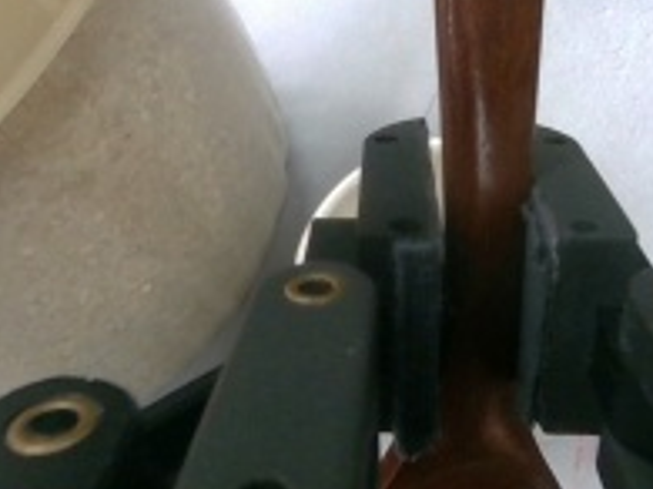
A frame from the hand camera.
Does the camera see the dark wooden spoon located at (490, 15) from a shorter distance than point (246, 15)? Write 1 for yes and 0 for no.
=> 1
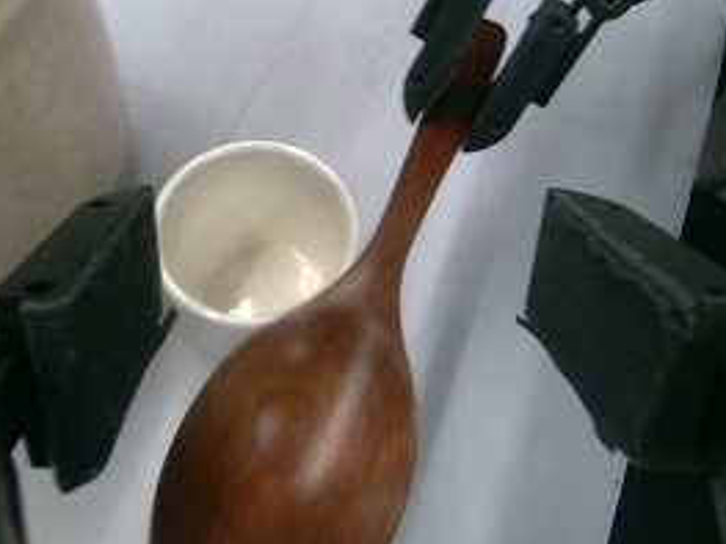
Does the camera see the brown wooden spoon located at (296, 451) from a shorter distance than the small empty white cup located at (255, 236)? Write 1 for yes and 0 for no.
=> 1
